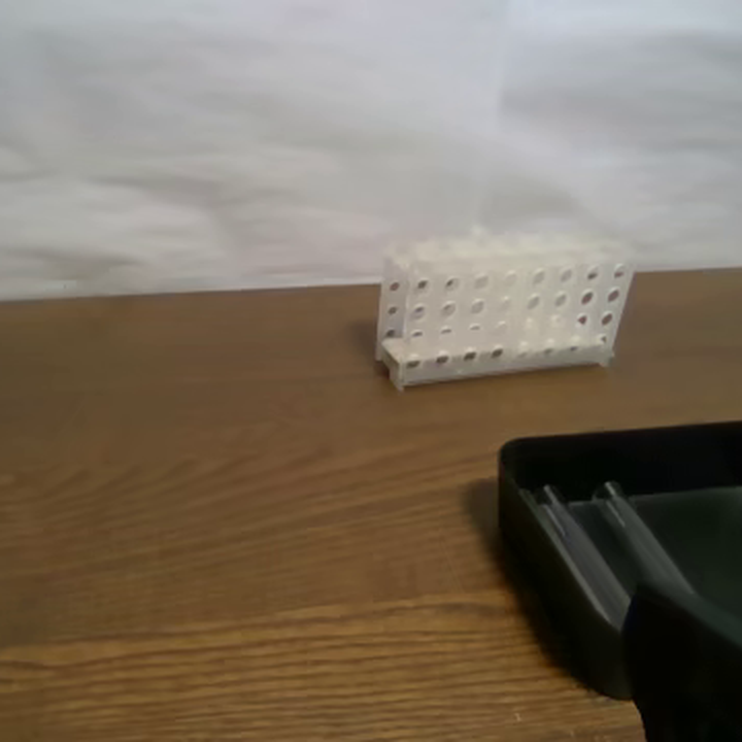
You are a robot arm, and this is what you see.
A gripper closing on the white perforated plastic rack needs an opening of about 10.0 cm.
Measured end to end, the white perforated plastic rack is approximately 18.2 cm.
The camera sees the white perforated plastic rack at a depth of 47.3 cm.
